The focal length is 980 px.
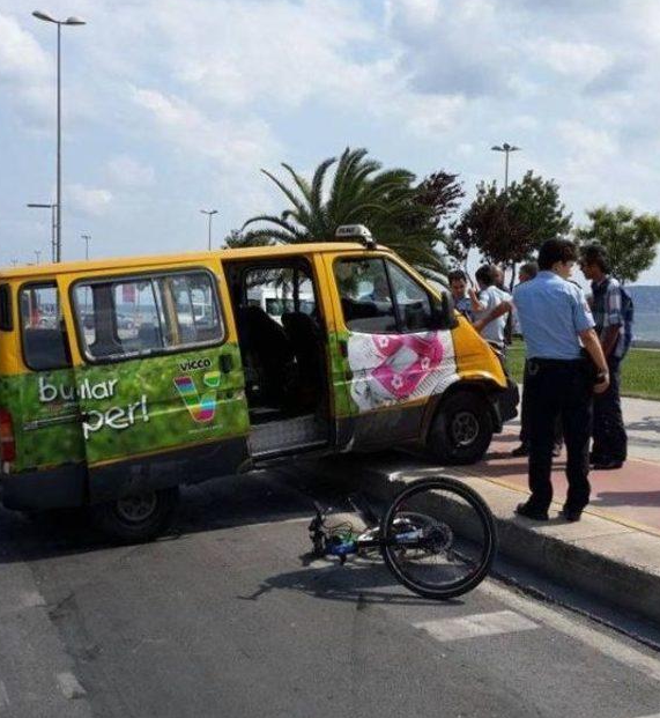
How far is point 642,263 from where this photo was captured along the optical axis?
154ft

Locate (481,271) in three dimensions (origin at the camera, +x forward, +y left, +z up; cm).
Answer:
(960, -148, 86)

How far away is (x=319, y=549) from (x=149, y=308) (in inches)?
80.1

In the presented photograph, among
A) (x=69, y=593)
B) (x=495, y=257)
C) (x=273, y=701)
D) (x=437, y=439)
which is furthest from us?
(x=495, y=257)

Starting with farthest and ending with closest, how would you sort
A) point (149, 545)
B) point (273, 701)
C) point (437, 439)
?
point (437, 439) > point (149, 545) > point (273, 701)

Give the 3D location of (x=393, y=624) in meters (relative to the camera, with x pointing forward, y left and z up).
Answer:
(5.15, -0.33, -1.40)

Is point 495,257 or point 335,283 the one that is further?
point 495,257

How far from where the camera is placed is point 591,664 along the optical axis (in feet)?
15.1

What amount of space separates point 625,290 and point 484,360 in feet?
4.30

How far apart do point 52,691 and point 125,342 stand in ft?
9.33

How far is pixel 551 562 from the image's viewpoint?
19.5 feet

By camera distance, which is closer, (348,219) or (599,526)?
(599,526)

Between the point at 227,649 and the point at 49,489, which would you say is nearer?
the point at 227,649

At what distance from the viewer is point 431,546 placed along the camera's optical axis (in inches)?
228

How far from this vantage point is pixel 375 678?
4.43 metres

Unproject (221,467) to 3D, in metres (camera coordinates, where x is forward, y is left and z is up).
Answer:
(7.01, 0.78, -0.78)

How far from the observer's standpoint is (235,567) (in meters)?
6.28

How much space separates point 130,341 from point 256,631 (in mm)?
2427

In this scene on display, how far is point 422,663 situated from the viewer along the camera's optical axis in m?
4.61

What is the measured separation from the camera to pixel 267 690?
427 cm

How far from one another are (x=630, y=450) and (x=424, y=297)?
273cm

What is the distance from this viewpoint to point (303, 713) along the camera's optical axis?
403cm

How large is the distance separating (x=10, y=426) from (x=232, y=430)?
1.55 m
